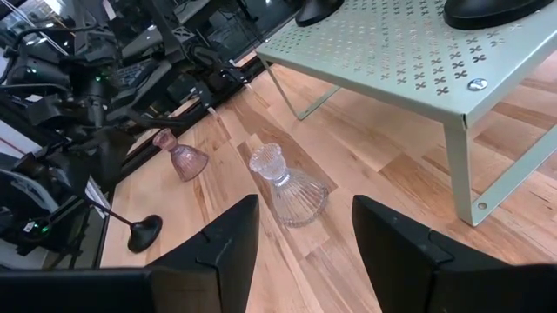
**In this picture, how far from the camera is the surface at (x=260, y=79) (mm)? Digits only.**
703

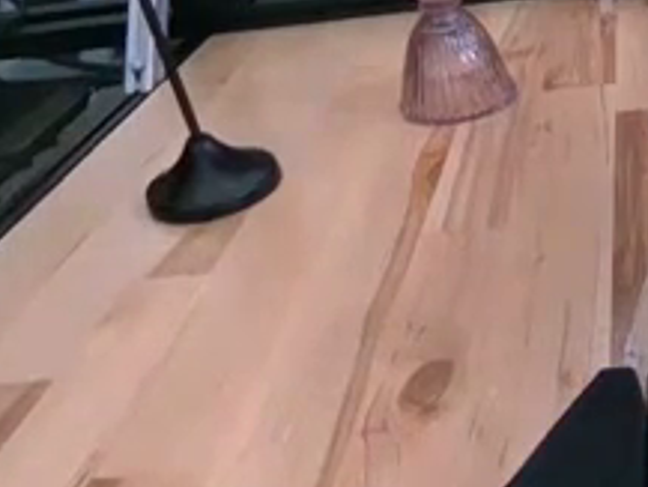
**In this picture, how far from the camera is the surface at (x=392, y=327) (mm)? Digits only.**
395

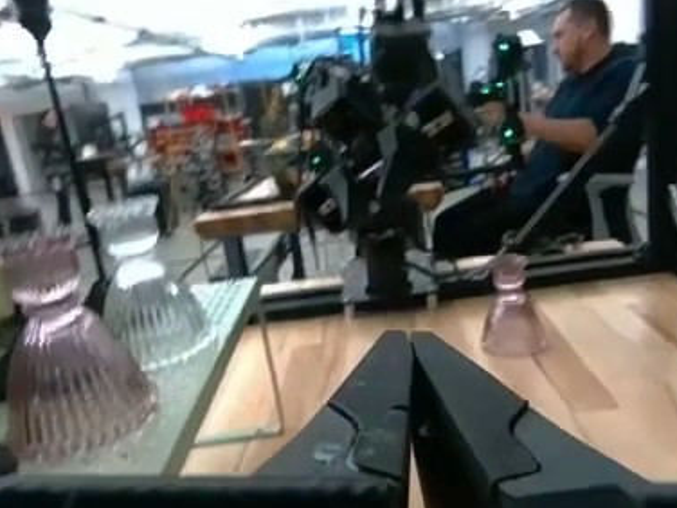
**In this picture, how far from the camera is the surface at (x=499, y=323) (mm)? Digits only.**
657

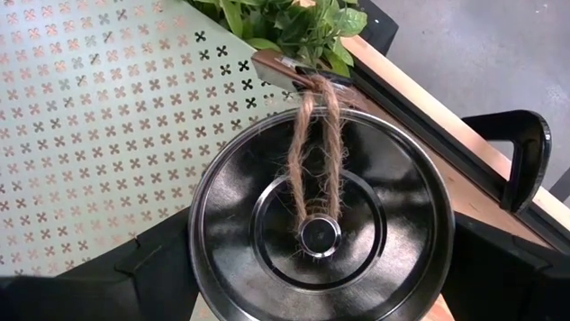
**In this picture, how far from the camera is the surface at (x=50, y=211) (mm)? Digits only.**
187

